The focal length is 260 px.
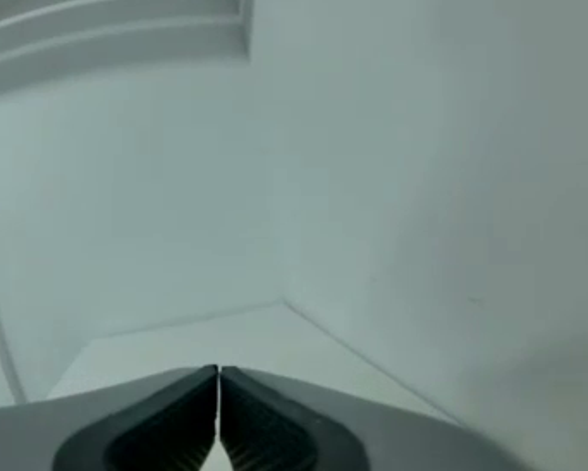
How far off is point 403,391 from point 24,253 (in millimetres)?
969

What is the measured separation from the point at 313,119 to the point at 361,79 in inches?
6.29

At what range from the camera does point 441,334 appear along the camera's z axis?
1.134 ft

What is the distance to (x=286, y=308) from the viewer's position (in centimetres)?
76.6

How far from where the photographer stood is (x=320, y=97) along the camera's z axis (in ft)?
1.677

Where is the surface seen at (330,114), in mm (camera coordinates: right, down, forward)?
(79, -234, 494)

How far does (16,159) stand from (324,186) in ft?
2.889

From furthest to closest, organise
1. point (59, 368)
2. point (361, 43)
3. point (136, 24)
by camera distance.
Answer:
point (136, 24) → point (59, 368) → point (361, 43)

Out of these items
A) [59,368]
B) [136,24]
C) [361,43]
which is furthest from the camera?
[136,24]

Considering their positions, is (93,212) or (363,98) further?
(93,212)

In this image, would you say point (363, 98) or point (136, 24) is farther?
point (136, 24)

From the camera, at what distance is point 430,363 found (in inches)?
14.13

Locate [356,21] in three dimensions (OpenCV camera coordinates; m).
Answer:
(0.124, -0.351, 0.374)

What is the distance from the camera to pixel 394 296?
423mm

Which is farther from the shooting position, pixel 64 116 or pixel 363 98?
pixel 64 116

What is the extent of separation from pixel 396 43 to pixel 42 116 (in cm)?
91.6

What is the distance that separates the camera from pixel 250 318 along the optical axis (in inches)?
28.19

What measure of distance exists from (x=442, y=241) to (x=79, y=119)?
91.7 centimetres

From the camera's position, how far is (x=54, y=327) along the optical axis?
0.531 meters

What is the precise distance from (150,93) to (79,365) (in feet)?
2.626

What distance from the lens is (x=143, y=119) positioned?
649 millimetres

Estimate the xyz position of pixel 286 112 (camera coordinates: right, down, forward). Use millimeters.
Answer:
(-10, -317, 645)

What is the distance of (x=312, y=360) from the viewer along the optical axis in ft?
1.625
